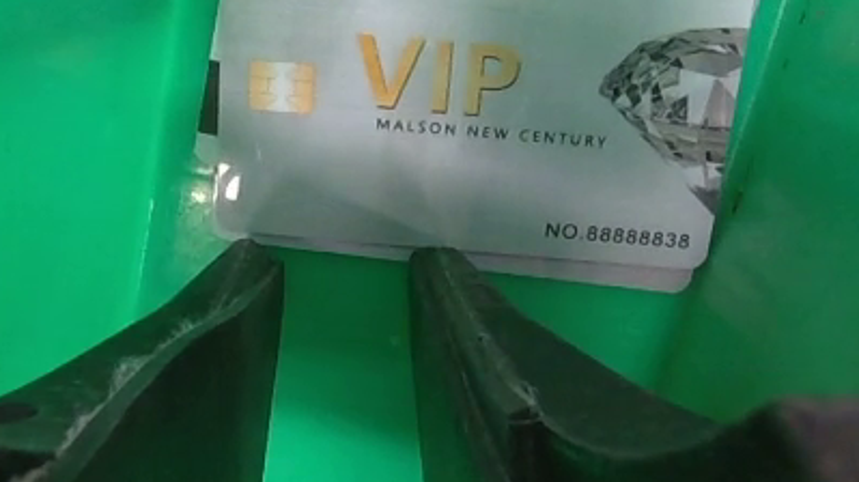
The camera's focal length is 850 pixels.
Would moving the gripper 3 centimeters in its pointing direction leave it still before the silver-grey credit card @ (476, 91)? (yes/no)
No.
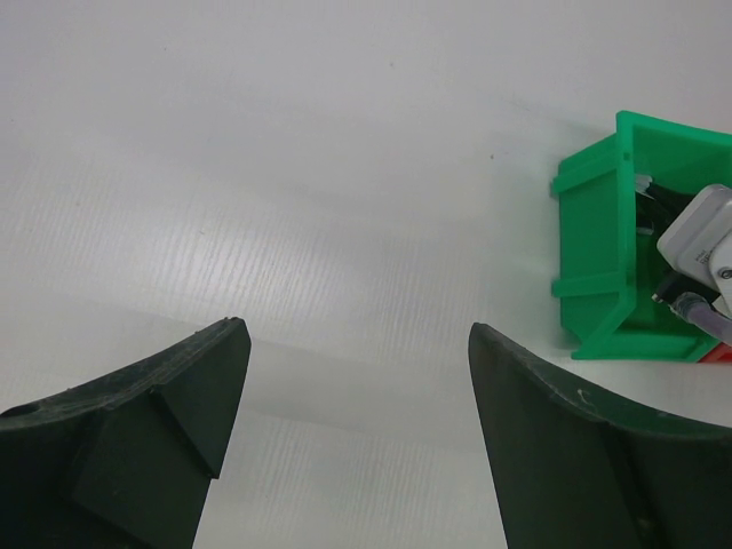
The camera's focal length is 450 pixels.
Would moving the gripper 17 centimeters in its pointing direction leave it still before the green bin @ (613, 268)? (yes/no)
No.
